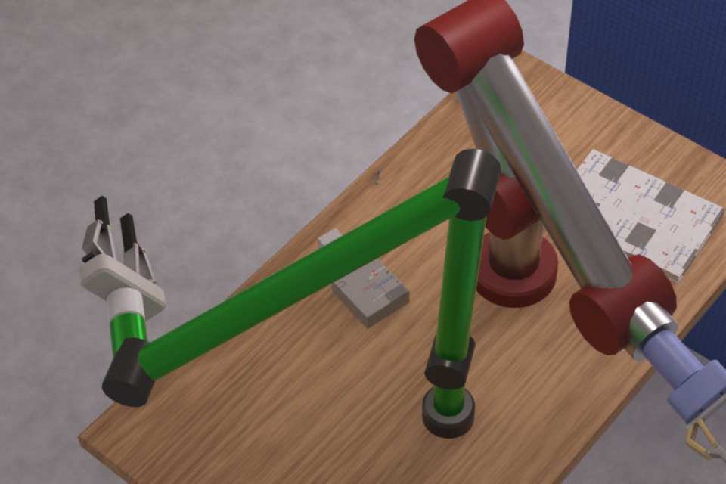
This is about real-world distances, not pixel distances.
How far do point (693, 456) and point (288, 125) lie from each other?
47.86 inches

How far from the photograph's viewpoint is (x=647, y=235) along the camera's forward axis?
220.1 cm

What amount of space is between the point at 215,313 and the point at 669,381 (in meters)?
0.628

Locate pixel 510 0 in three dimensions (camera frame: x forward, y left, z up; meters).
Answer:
(3.750, -0.368, 0.604)

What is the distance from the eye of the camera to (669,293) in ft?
6.503

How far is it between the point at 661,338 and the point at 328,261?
529 mm

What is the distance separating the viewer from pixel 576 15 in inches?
105.01

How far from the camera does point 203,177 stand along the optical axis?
3.412 meters

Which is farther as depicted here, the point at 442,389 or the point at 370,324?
the point at 370,324

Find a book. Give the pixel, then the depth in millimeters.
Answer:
(649, 213), 2227 millimeters

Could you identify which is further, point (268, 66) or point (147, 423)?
point (268, 66)

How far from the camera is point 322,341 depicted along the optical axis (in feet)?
6.954

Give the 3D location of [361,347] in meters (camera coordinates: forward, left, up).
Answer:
(2.111, 0.003, -0.149)

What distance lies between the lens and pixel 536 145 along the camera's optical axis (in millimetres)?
1935

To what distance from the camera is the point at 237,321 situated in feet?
5.458

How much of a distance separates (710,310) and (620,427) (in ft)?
0.957

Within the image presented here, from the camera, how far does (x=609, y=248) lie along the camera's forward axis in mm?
1964

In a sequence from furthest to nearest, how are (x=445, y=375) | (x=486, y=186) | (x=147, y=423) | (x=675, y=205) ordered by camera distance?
(x=675, y=205) → (x=147, y=423) → (x=445, y=375) → (x=486, y=186)
